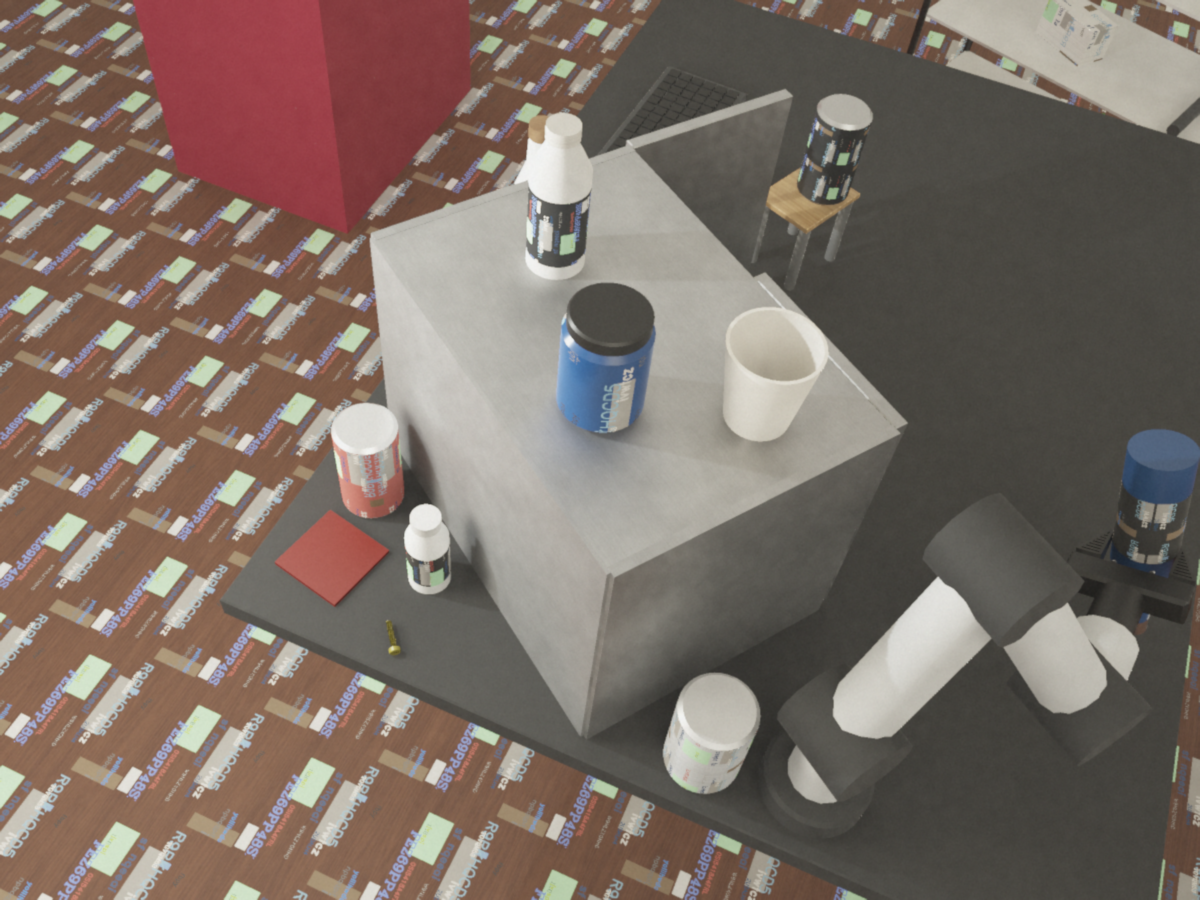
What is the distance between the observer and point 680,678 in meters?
1.138

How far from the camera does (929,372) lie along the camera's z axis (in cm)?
144.1

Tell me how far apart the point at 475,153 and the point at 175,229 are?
0.694 m

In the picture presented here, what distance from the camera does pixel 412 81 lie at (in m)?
2.540

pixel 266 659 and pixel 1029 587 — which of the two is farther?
pixel 266 659

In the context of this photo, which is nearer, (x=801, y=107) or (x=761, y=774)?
(x=761, y=774)

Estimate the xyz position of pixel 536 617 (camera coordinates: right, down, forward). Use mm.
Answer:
(-59, 157, 1088)

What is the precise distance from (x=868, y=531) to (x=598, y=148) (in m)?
0.700

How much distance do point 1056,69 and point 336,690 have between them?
180.0 centimetres

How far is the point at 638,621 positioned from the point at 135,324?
1704mm

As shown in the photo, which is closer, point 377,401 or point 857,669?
point 857,669

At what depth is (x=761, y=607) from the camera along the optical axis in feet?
3.661

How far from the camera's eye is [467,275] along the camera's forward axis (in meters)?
1.055

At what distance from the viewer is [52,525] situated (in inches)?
79.87

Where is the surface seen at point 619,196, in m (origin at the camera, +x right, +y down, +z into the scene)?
(0.019, -0.248, 1.136)

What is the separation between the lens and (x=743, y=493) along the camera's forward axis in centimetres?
93.2

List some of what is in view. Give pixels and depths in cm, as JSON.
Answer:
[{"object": "bottle", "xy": [1154, 502], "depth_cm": 105.6}, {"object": "can", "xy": [834, 149], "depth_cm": 137.4}]

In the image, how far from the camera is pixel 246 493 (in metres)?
2.100
